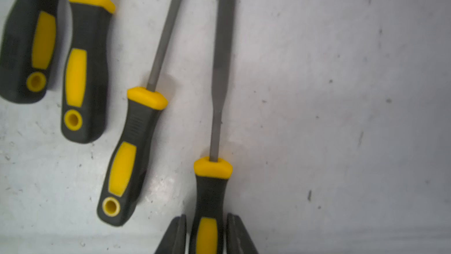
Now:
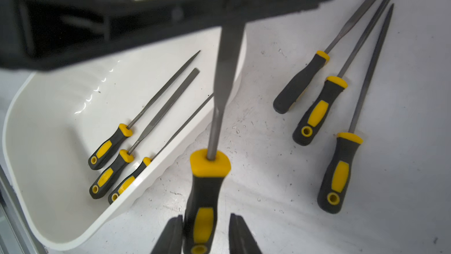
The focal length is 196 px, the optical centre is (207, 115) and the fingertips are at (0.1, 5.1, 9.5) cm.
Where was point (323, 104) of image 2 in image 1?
[78, 56]
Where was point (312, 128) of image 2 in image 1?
[79, 111]
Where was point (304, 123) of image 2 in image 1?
[65, 106]
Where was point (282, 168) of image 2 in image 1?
[91, 185]
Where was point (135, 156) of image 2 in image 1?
out of view
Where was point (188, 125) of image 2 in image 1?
out of view
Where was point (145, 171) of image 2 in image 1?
out of view
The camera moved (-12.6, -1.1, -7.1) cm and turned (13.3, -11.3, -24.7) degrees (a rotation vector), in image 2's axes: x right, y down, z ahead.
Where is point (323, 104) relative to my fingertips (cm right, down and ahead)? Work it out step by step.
Match in image 1: (78, 56)
Lens distortion: small
With the camera's turn undone = (78, 56) rotated by (-13.3, 11.3, 24.7) degrees = (154, 71)
Parallax in x = 154 - 323 = -169 px
Pixels from centre = 154 - 207 = -53 px
Depth = (focal length * move right - pixels from centre * move ahead) / parallax = (196 * (-12.6) - (-53) * (-7.1)) / (-169) = (-2469.6 - 376.3) / (-169) = -2845.9 / (-169) = 16.8 cm
Right of the camera = (x - centre x) * depth / focal length = (323 - 207) * 16.8 / 196 = 9.9 cm
Down from the camera = (y - centre y) * depth / focal length = (104 - 115) * 16.8 / 196 = -0.9 cm
Offset = (right, down, depth) - fingertips = (9.9, -0.9, 16.8) - (0.1, 5.1, 9.5) = (9.8, -6.0, 7.3) cm
Between the fingers? no
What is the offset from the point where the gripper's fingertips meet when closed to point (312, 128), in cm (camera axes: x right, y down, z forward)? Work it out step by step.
Match in image 1: (79, 111)
Lens distortion: small
With the camera's turn undone = (79, 111) rotated by (-13.3, 11.3, 24.7) degrees = (131, 113)
Parallax in x = 131 - 312 = -181 px
Pixels from centre = 131 - 207 = -76 px
Depth = (focal length * move right - pixels from centre * move ahead) / parallax = (196 * (-12.6) - (-76) * (-7.1)) / (-181) = (-2469.6 - 539.6) / (-181) = -3009.2 / (-181) = 16.6 cm
Right of the camera = (x - centre x) * depth / focal length = (312 - 207) * 16.6 / 196 = 8.9 cm
Down from the camera = (y - centre y) * depth / focal length = (128 - 115) * 16.6 / 196 = 1.1 cm
Offset = (right, down, depth) - fingertips = (8.9, 1.1, 16.6) - (0.1, 5.1, 9.5) = (8.8, -4.0, 7.1) cm
Between the fingers? no
